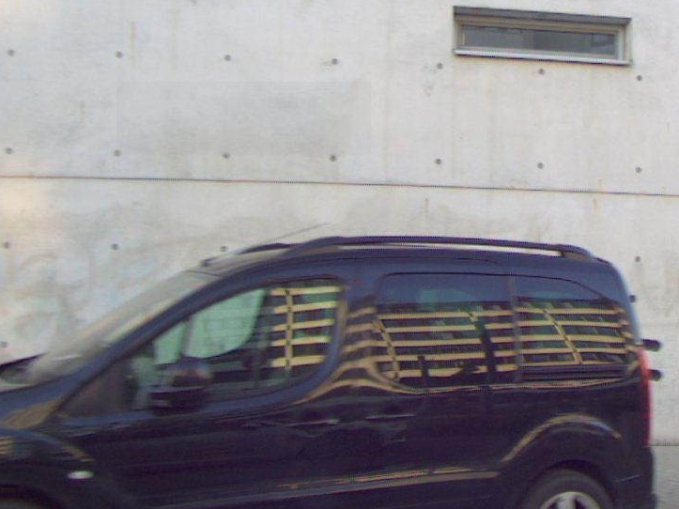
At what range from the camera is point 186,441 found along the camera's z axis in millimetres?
4154

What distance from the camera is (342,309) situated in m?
4.49

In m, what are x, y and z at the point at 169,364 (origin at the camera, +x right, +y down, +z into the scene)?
(-0.73, 0.47, 4.15)

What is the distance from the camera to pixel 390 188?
1033 centimetres

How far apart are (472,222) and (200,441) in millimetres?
6606

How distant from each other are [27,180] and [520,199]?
539cm

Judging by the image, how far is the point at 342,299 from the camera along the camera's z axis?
172 inches

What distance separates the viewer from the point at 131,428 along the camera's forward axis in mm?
4057

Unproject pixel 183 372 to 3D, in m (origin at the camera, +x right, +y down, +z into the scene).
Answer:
(-0.67, 0.50, 4.19)

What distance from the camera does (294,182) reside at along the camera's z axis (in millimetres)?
10393

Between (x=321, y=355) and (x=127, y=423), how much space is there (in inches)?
36.5

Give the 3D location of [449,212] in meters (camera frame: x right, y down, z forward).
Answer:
(1.25, -0.45, 10.33)

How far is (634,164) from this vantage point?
1040 cm

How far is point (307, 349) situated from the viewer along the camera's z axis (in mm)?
5471

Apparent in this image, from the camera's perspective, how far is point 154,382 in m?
4.00

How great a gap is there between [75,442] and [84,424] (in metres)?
0.12

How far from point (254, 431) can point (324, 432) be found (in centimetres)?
32
